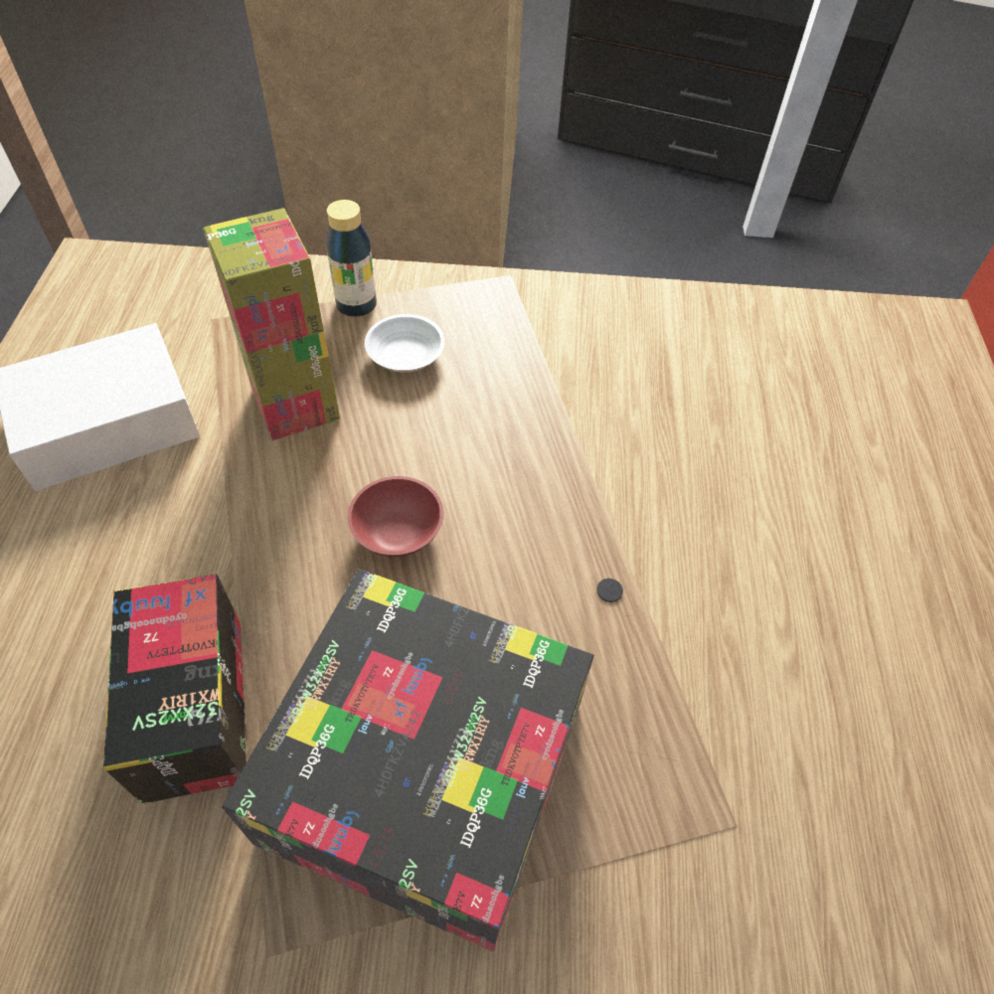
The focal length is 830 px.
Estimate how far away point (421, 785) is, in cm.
48.5
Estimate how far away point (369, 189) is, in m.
1.709
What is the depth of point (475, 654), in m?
0.535
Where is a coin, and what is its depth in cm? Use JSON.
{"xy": [609, 589], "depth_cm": 66.6}
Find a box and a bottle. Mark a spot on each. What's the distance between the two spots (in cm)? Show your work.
Box: at (414, 755), depth ≈ 49.5 cm
Bottle: at (350, 259), depth ≈ 79.2 cm
Difference across the image ≈ 39.3 cm
Depth difference = 79.2 - 49.5 = 29.7 cm
Total distance = √(difference across the image² + depth difference²) = √(39.3² + 29.7²) = 49.3 cm
